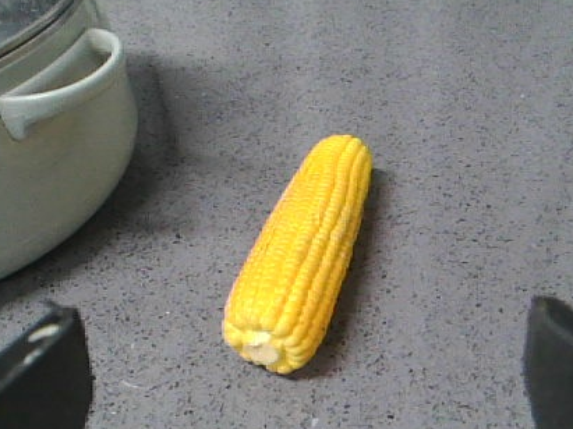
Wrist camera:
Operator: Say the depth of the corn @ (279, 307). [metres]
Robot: 0.314 m
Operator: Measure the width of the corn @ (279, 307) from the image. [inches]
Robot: 1.9 in
